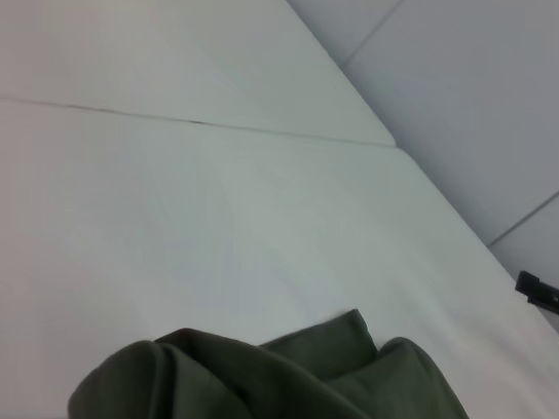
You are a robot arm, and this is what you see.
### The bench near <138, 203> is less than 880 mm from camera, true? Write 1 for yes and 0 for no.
1

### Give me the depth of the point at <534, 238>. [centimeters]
94.5

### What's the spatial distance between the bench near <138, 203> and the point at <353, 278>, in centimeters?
23.6

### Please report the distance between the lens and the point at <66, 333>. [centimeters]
34.6

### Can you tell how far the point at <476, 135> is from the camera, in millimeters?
980

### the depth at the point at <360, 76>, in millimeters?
1084

